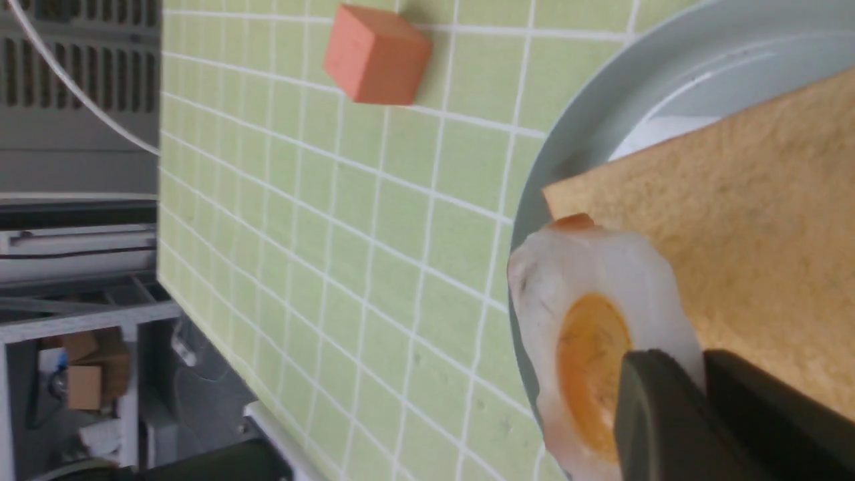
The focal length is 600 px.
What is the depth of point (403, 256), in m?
0.328
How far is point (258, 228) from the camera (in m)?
0.471
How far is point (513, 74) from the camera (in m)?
0.259
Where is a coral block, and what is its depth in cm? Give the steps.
Position in the image: (378, 51)
Edge pixels: (329, 45), (424, 69)
Span in pixels = √((424 - 329)² + (69 - 45)²) = 98 px
True span ≈ 4.9 cm
Distance = focal length · true span / span in pixels = 600 · 4.9 / 98 = 30.0 cm
